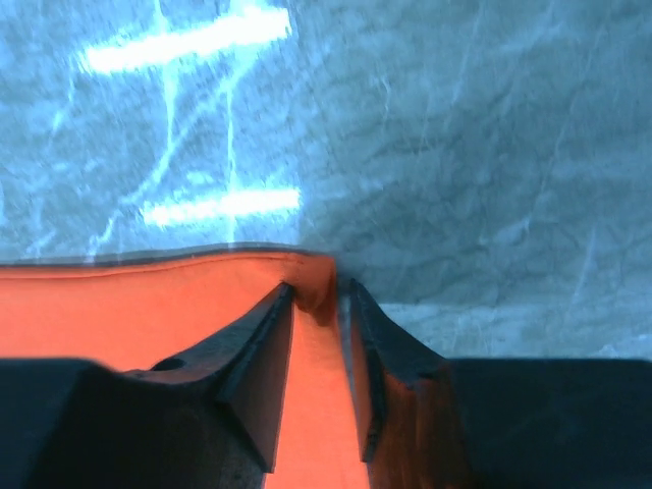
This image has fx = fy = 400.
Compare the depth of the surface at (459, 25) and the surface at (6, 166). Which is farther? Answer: The surface at (6, 166).
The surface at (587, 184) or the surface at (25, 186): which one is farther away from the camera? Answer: The surface at (25, 186).
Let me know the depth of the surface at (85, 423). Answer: 36 millimetres.
